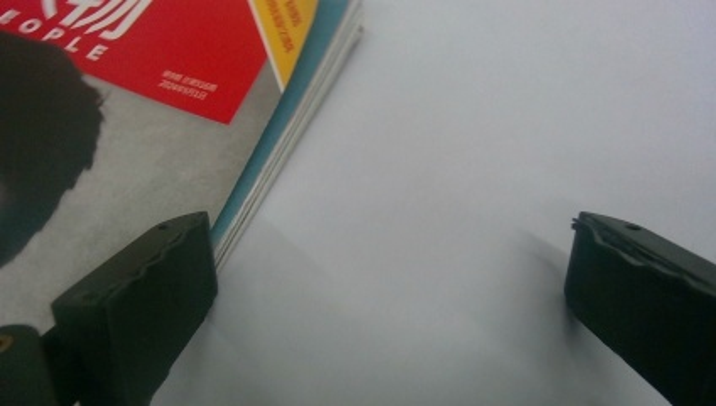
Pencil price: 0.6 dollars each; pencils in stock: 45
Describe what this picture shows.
A magazine with a red panel and a grey cover lies on a plain white surface, with two dark gripper fingers at the lower left and lower right.

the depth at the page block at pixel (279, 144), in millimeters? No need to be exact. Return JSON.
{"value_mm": 117}

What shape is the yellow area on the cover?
Roughly a triangle or wedge

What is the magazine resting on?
A plain white surface

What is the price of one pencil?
0.6 dollars

